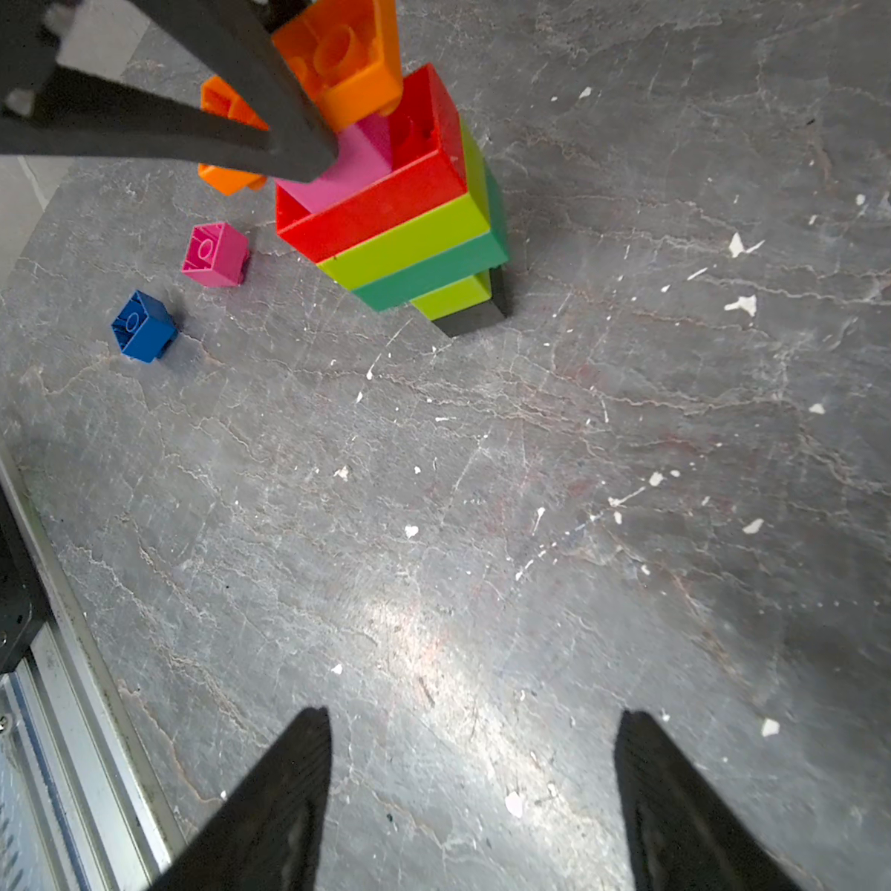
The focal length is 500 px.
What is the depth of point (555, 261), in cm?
23.7
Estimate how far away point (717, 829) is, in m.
0.064
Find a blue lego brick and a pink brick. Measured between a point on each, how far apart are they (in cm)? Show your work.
Blue lego brick: at (146, 329), depth ≈ 33.6 cm
Pink brick: at (364, 143), depth ≈ 14.3 cm
Difference across the image ≈ 19.1 cm
Depth difference = 33.6 - 14.3 = 19.3 cm
Distance = sqrt(difference across the image^2 + depth difference^2) = sqrt(19.1^2 + 19.3^2) = 27.2 cm
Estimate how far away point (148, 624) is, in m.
0.307
